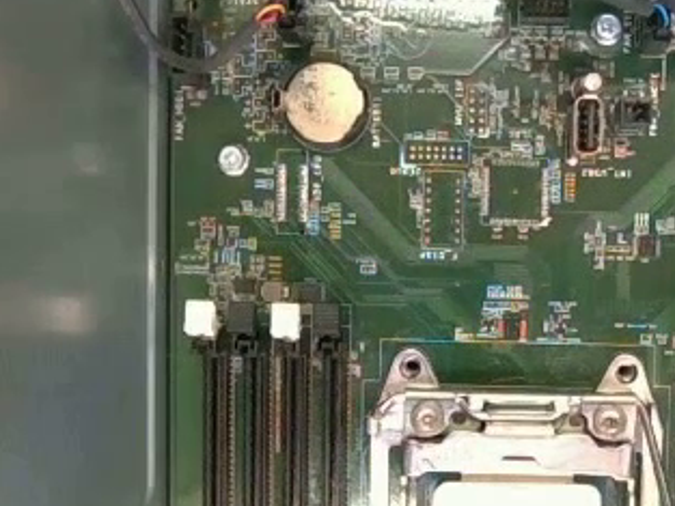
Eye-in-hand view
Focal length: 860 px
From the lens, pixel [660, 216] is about 0.215m away.
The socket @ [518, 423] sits 0.213m from the camera.
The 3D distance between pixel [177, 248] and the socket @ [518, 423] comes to 0.100m.
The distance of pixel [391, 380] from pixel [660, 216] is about 0.083m.
